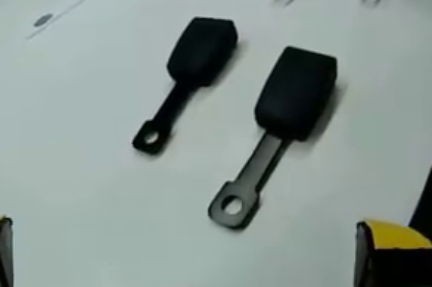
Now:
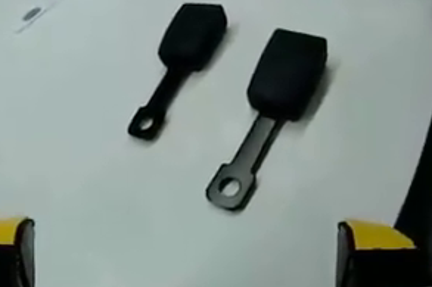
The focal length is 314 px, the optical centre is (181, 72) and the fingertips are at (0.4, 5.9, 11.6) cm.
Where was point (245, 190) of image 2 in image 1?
[248, 209]
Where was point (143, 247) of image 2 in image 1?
[143, 261]
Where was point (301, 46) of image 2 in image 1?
[311, 64]
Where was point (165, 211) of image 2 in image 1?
[167, 226]
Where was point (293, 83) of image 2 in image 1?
[302, 101]
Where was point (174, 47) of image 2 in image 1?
[183, 61]
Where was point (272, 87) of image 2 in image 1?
[280, 105]
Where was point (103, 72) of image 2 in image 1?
[111, 83]
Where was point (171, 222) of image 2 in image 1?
[173, 237]
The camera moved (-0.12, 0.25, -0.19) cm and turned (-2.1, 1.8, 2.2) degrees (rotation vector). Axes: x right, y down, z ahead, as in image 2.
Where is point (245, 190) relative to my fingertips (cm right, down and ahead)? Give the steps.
In image 1: (248, 209)
Lens distortion: too large to triangulate
Depth ≈ 19.8 cm
Right of the camera ≈ 4.3 cm
Down from the camera ≈ 8.0 cm
Offset = (right, down, depth) − fingertips = (4.3, 8.0, 19.8) − (0.4, 5.9, 11.6) = (3.9, 2.1, 8.2) cm
Between the fingers? no
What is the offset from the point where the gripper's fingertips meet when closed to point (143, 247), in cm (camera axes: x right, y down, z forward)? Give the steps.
In image 1: (143, 261)
Lens distortion: too large to triangulate
Depth ≈ 19.0 cm
Right of the camera ≈ -2.6 cm
Down from the camera ≈ 12.1 cm
Offset = (right, down, depth) − fingertips = (-2.6, 12.1, 19.0) − (0.4, 5.9, 11.6) = (-3.0, 6.2, 7.4) cm
Between the fingers? no
